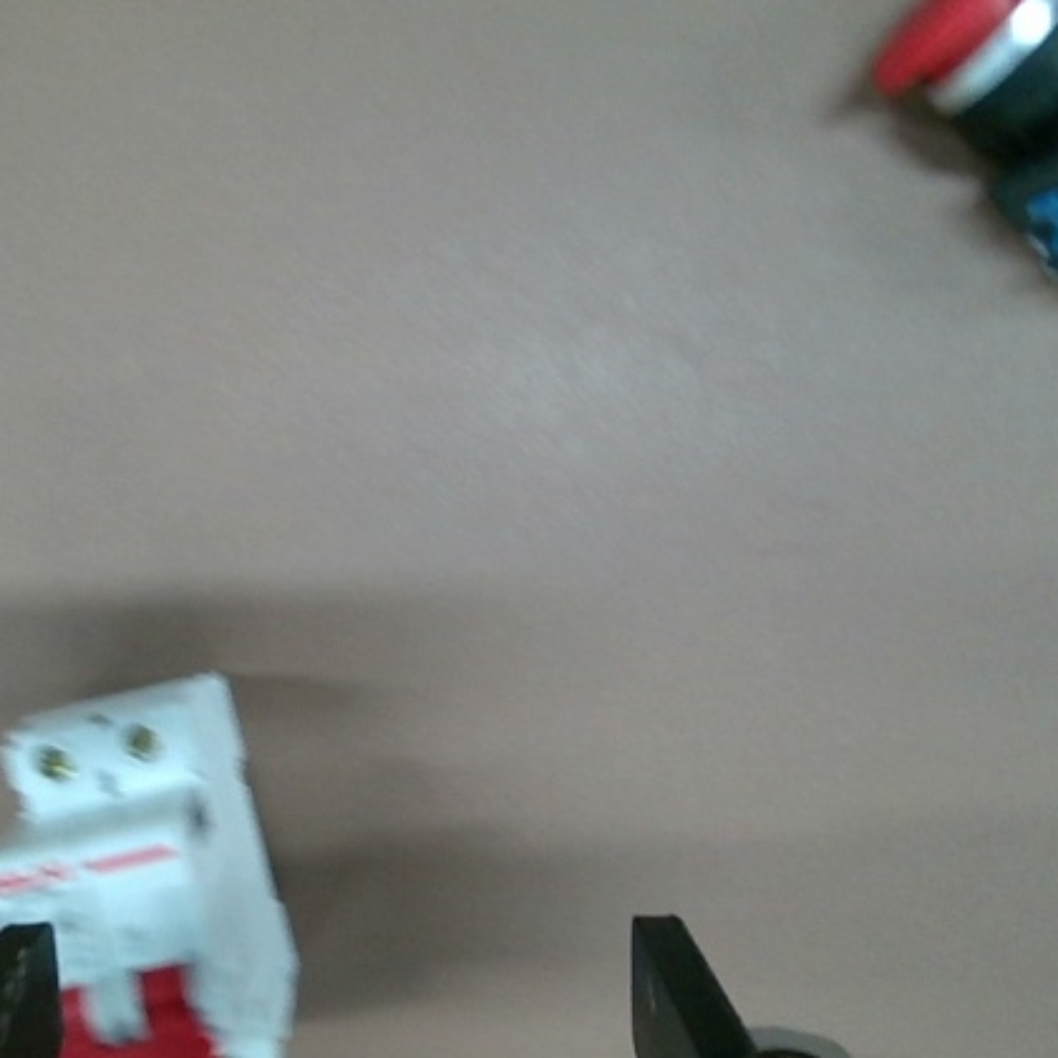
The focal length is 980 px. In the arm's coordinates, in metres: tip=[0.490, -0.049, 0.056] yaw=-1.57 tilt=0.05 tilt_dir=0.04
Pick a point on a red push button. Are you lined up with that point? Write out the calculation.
Red push button: at (1034, 76)
Going straight down, the gripper lands at: (360, 818)
Offset right in the image ≈ 0.137 m
Offset up in the image ≈ 0.156 m
Image right, in the arm's axes = (cos(yaw), sin(yaw)) = (cos(-1.57), sin(-1.57)) = (0.001, -1.000)
Image up, in the arm's axes = (-sin(yaw), cos(yaw)) = (1.000, 0.001)
Move = offset right × image right + offset up × image up = 0.137 × (0.001, -1.000) + 0.156 × (1.000, 0.001) = (0.156, -0.137) m
Goal = tip + move = (0.490, -0.049) + (0.156, -0.137) = (0.646, -0.186) m
Length of the move = √(0.156² + (-0.137)²) = 0.208 m
Lined up (within 0.02 m)? 0.208 ≥ 0.02, so no
